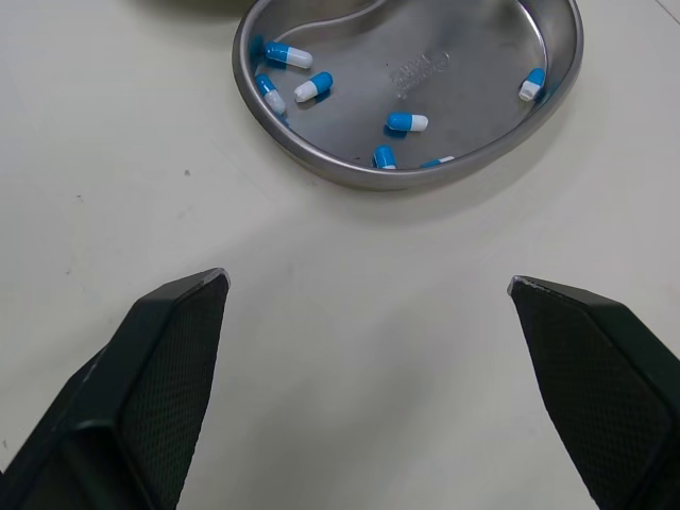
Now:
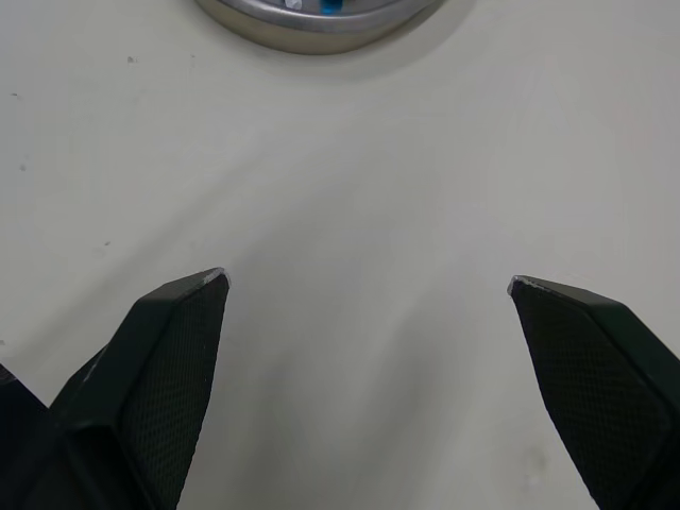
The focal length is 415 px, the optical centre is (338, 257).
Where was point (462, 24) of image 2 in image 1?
[520, 181]
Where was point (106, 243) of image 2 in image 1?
hidden
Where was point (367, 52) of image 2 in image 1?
[411, 201]
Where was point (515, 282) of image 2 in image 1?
on the gripper
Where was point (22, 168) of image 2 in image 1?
[62, 278]
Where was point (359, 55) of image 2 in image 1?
[403, 204]
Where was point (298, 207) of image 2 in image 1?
[301, 361]
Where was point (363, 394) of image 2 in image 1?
out of view
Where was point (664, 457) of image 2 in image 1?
on the gripper
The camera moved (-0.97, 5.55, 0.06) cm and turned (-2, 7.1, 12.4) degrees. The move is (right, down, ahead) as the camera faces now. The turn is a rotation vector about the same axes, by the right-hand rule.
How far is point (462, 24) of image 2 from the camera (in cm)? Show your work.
Same point in image 1: (520, 181)
Lens distortion: small
Without the rotation = (520, 181) rotated by (2, -7.1, -12.4) degrees = (442, 139)
Parallax in y = 139 - 24 = 115 px
Pixels from centre = 139 - 257 = -118 px
Depth = (focal length × move down - pixels from centre × move ahead) / parallax = (415 × 5.55 - (-118) × 0.06) / 115 = (2303.25 - (-7.08)) / 115 = 2310.33 / 115 = 20.1 cm
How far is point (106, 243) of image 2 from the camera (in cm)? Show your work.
Same point in image 1: hidden, so can't triangulate
Estimated depth ≈ 13.5 cm
